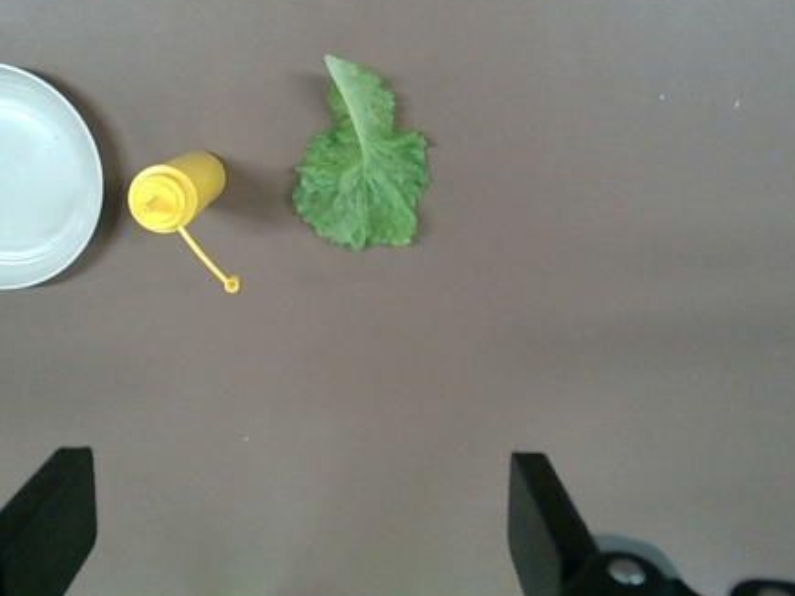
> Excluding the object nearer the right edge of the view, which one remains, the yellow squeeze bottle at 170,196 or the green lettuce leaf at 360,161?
the yellow squeeze bottle
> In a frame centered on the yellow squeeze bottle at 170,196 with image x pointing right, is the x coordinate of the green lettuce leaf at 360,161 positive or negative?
positive
